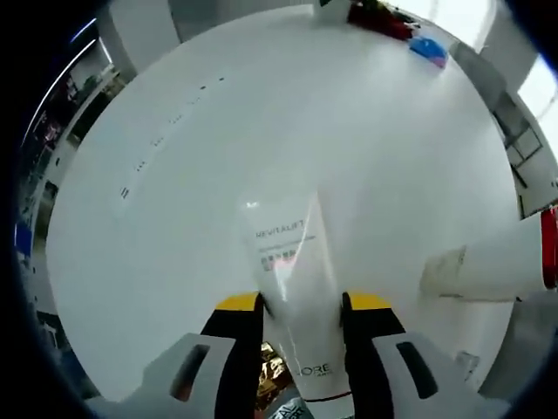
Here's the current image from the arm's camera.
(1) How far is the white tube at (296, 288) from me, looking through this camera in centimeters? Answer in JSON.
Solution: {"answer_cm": 10.9}
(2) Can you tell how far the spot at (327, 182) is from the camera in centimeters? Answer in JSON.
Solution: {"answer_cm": 16.1}
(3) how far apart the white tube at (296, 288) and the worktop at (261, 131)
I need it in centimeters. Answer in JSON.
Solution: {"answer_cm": 15.8}
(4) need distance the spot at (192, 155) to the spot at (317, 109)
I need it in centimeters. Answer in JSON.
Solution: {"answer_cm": 15.4}
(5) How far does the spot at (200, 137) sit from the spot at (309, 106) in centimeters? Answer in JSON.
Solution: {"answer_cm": 13.6}
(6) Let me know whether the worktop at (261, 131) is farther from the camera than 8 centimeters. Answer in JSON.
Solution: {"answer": true}
